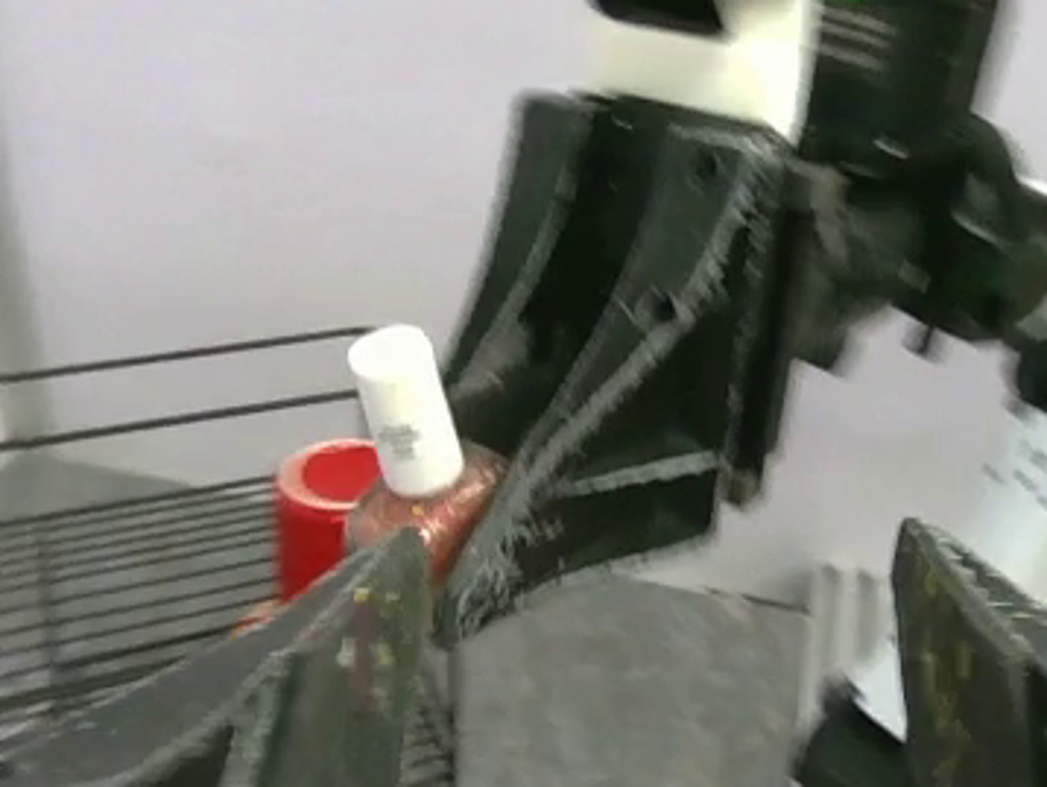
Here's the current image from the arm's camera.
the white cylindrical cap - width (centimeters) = 1.5
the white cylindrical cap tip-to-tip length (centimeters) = 3.4
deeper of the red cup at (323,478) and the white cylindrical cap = red cup
